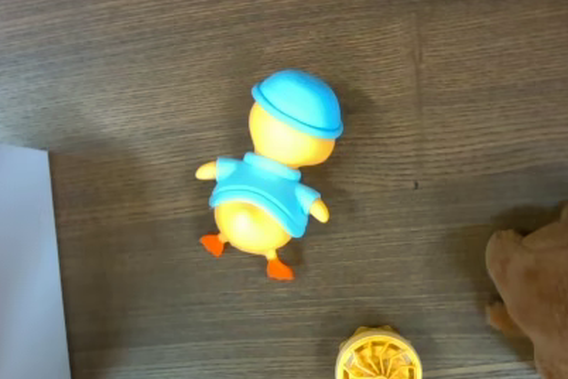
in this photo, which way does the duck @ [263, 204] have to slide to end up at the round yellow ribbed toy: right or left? right
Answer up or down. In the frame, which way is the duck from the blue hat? down
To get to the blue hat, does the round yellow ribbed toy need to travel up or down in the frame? up
